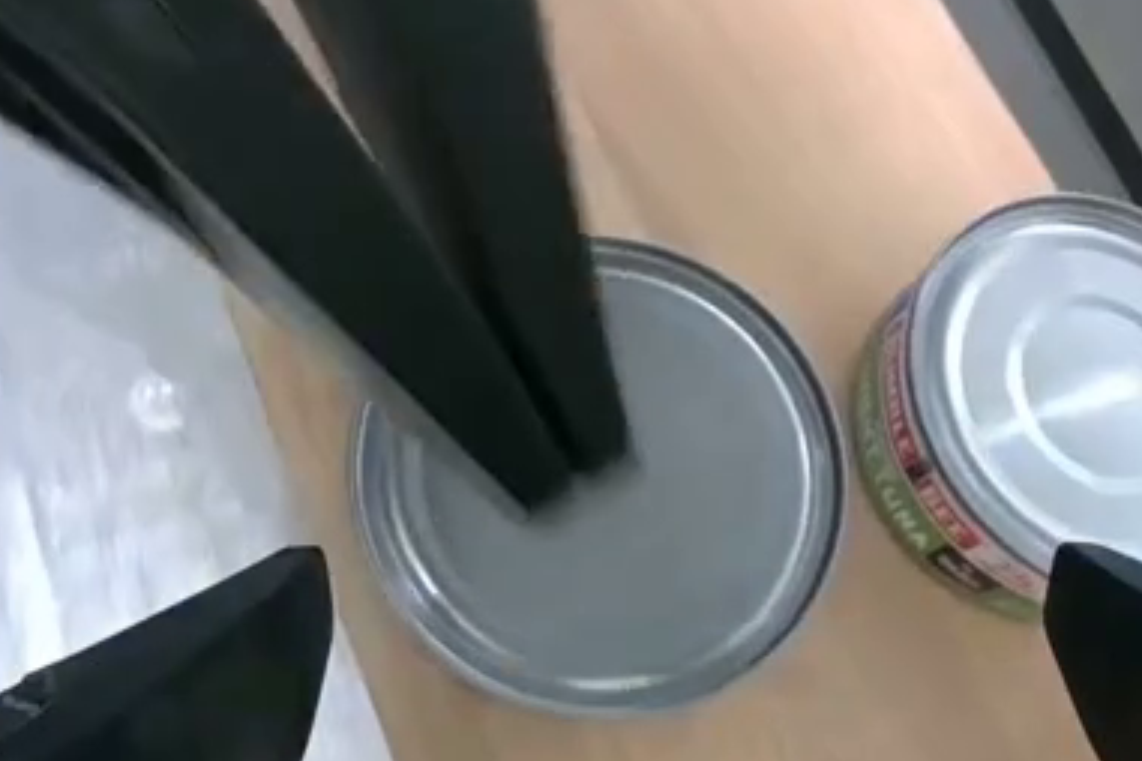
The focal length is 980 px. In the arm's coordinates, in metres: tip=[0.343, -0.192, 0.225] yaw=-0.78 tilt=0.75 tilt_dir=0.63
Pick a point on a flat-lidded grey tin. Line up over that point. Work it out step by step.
Flat-lidded grey tin: at (597, 606)
Where the gripper would land: (617, 700)
Error right in the picture ~ -0.008 m
Error up in the picture ~ 0.010 m
Picture right, in the arm's axes = (cos(yaw), sin(yaw)) = (cos(-0.78), sin(-0.78)) = (0.711, -0.703)
Picture up, in the arm's axes = (-sin(yaw), cos(yaw)) = (0.703, 0.711)
Move = error right * picture right + error up * picture up = -0.008 * (0.711, -0.703) + 0.010 * (0.703, 0.711) = (0.001, 0.013) m
Goal = tip + move = (0.343, -0.192) + (0.001, 0.013) = (0.344, -0.179) m
Length of the move = sqrt(0.001**2 + 0.013**2) = 0.013 m
Lined up before moving (within 0.02 m)? 0.013 < 0.02, so yes
